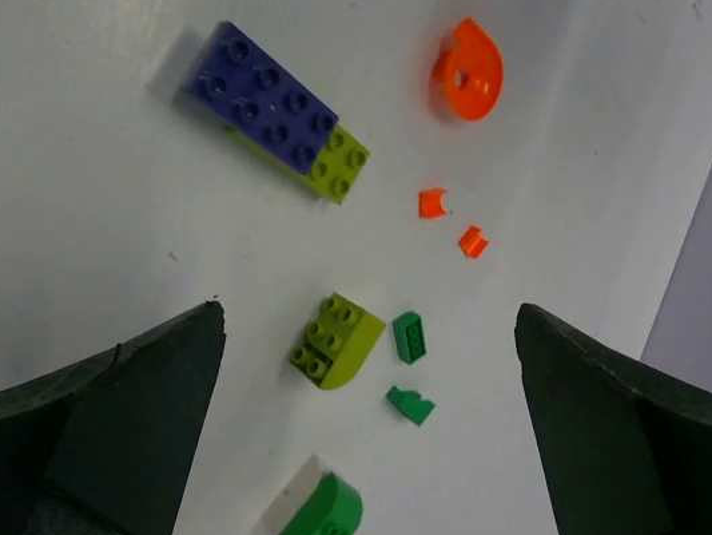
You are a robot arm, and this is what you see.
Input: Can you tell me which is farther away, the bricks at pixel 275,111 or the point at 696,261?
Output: Checking the bricks at pixel 275,111 against the point at 696,261, the farther from the camera turns out to be the point at 696,261.
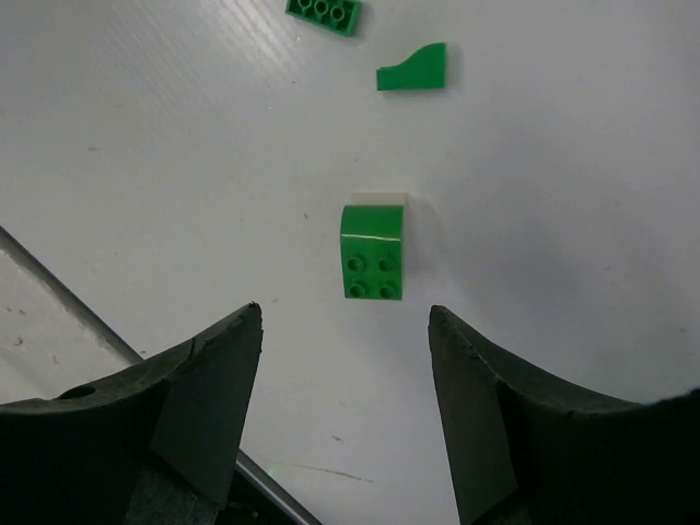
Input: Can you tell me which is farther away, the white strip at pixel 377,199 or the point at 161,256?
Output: Checking the white strip at pixel 377,199 against the point at 161,256, the farther from the camera turns out to be the point at 161,256.
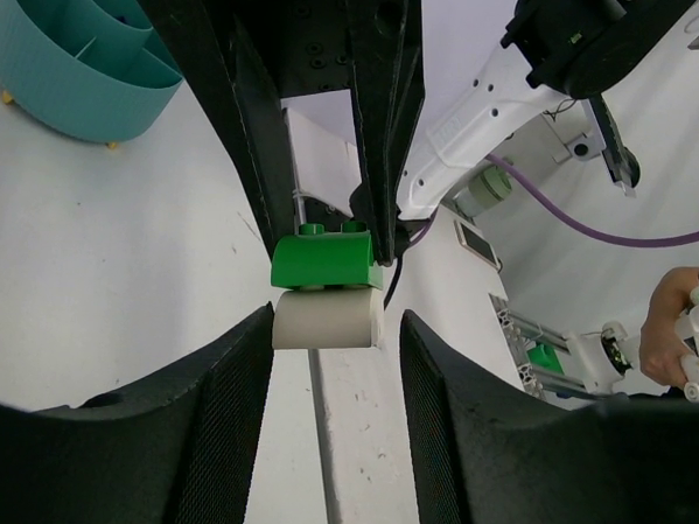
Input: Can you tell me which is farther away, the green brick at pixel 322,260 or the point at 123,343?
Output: Checking the green brick at pixel 322,260 against the point at 123,343, the farther from the camera turns out to be the point at 123,343.
